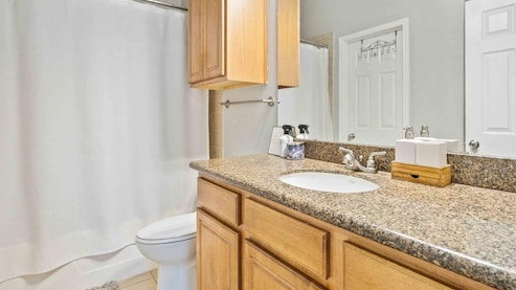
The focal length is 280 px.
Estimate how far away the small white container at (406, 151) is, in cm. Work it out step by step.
Opposite edges: (405, 139), (405, 163)
Actual size ≈ 8.9 cm
Size in pixels = 163 - 139 = 24 px
Distance = focal length * actual size / size in pixels = 280 * 8.9 / 24 = 103.8 cm
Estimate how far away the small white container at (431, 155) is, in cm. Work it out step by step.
Opposite edges: (415, 153), (447, 153)
Actual size ≈ 10.6 cm
Size in pixels = 447 - 415 = 32 px
Distance = focal length * actual size / size in pixels = 280 * 10.6 / 32 = 92.8 cm
